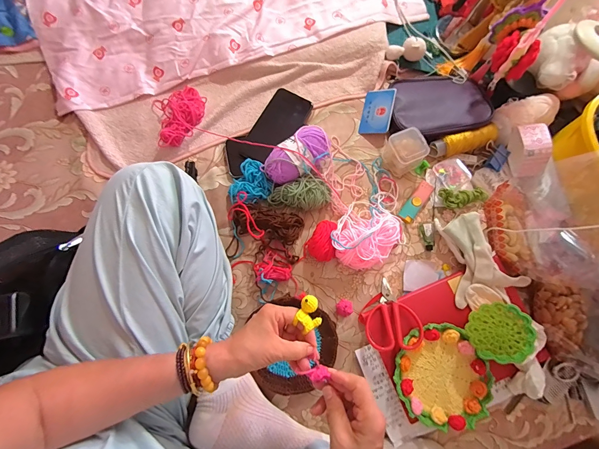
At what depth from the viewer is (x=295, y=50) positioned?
58.4 centimetres

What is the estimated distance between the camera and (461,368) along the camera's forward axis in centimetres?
48.1

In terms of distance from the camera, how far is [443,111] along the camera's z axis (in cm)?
55.1

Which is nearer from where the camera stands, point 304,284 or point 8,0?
point 304,284

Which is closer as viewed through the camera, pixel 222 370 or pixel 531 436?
pixel 222 370

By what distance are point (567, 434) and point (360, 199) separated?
0.52 metres

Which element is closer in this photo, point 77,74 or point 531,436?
point 531,436

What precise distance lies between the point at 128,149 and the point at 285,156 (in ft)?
0.95

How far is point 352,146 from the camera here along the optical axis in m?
0.57

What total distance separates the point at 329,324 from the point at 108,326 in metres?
0.31

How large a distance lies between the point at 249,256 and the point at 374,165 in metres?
0.28

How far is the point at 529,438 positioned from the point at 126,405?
1.986 feet

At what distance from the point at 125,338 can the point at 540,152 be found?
2.238ft

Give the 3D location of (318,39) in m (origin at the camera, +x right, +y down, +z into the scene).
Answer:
(0.036, -0.353, 0.585)

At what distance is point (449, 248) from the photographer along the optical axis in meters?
0.53

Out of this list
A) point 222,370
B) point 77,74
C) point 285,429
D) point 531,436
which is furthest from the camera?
point 77,74

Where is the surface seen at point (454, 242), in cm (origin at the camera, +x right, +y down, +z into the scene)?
(26.1, 3.1, 51.3)

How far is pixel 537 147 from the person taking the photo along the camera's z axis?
509 millimetres

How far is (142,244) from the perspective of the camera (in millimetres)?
370

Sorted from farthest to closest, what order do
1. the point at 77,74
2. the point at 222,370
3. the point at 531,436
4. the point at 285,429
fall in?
the point at 77,74, the point at 531,436, the point at 285,429, the point at 222,370

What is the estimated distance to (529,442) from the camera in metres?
0.50

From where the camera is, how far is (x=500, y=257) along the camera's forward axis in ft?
1.68

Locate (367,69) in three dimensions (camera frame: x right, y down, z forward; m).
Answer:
(0.131, -0.297, 0.586)
